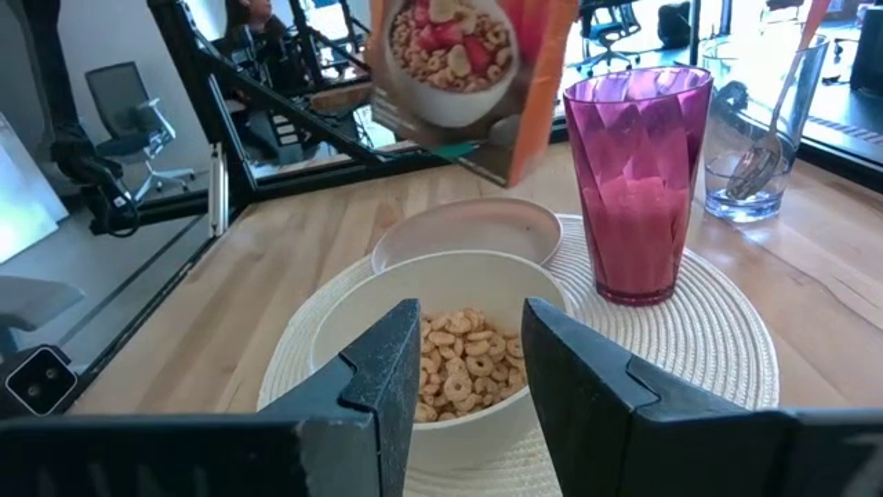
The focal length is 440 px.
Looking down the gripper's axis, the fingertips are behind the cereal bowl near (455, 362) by 11 cm.
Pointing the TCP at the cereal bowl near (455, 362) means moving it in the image down.
